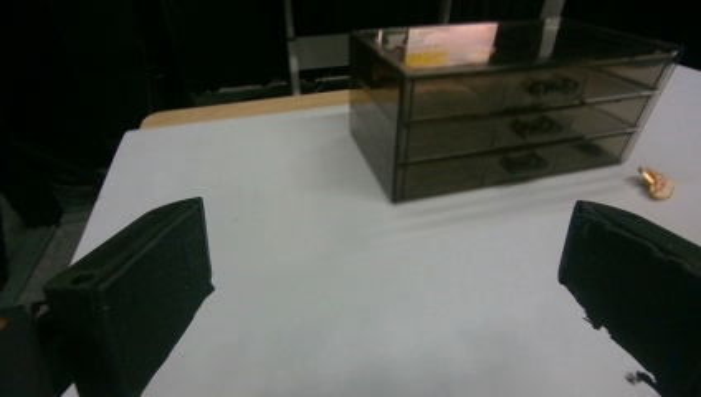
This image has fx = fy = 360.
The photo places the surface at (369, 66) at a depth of 0.289 m.
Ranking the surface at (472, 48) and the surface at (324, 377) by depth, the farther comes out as the surface at (472, 48).
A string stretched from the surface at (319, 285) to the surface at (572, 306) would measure 0.153 m.
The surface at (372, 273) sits 0.234 m from the camera.
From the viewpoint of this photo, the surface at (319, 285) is 0.227 m away.
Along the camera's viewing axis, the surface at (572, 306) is 0.212 m out.
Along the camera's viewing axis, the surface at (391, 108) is 0.255 m out.
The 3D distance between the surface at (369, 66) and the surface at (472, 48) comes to 0.080 m.
